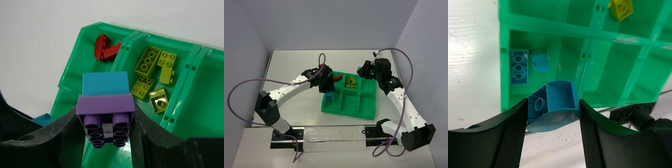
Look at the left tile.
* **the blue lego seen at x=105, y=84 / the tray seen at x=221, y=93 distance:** 284 mm
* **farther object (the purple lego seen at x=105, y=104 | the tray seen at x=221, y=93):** the tray
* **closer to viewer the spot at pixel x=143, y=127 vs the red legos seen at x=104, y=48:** the spot at pixel x=143, y=127
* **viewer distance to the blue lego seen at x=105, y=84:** 128 mm
